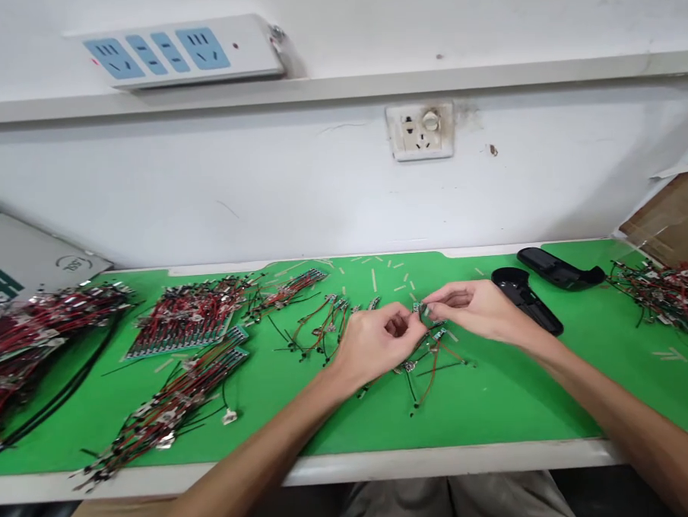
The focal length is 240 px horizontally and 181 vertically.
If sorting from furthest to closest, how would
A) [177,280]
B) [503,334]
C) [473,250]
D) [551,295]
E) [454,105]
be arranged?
[177,280], [473,250], [551,295], [454,105], [503,334]

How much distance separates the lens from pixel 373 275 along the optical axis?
17.39 inches

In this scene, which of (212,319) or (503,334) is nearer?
(503,334)

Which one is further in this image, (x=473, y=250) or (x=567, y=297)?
(x=473, y=250)

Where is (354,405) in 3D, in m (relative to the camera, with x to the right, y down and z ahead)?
(0.014, 0.218, 0.280)

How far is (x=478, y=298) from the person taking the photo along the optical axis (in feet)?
0.778

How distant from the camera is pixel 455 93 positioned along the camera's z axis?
25.9 centimetres

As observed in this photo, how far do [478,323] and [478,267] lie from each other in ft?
0.698

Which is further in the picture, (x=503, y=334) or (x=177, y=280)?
(x=177, y=280)

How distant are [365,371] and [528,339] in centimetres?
16.9

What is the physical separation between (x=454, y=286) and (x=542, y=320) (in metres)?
0.136

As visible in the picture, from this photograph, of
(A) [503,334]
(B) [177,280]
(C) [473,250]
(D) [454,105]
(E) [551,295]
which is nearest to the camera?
(A) [503,334]

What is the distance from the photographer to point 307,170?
399mm

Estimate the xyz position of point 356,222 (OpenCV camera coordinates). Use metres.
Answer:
(0.025, -0.087, 0.459)

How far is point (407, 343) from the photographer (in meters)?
0.251

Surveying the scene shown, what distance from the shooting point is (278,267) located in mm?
535

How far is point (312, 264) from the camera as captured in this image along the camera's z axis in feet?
1.685

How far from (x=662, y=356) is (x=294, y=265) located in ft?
1.944

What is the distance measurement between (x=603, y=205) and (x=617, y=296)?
0.234 meters

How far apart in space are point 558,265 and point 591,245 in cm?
23.8

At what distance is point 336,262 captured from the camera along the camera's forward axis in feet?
1.638

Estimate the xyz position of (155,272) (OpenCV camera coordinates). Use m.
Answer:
(-0.361, 0.038, 0.629)

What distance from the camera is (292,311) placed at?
425 millimetres
